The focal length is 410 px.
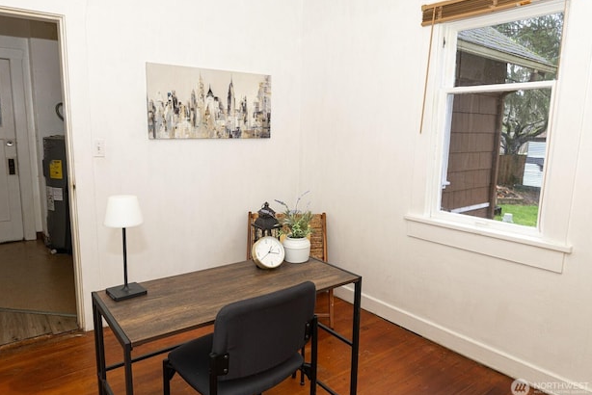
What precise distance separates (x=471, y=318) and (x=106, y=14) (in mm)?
3193

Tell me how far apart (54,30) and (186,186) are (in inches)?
118

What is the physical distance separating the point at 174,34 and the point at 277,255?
1.92m

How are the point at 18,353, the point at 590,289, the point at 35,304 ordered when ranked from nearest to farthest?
the point at 590,289
the point at 18,353
the point at 35,304

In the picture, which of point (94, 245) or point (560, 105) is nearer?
point (560, 105)

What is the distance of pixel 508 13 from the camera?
243 centimetres

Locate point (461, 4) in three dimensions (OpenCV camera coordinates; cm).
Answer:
(103, -120, 254)

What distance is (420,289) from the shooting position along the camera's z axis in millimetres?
3004

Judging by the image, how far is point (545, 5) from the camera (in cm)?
226

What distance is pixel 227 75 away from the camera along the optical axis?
10.9 ft

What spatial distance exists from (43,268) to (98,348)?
2903 mm

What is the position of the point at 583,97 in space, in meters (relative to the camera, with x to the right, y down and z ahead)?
(1.48, -0.51, 2.11)

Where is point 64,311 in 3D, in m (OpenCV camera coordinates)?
(-1.84, 0.91, 3.22)

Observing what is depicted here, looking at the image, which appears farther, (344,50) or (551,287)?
(344,50)

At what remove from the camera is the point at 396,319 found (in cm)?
318

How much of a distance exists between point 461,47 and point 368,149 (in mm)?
967

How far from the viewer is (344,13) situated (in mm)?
3318

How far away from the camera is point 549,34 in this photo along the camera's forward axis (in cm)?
230

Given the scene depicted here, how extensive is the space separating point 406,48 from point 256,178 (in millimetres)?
1619

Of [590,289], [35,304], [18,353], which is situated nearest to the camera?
[590,289]

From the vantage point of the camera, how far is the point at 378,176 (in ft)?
10.5

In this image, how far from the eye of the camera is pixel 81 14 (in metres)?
2.65

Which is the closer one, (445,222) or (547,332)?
(547,332)
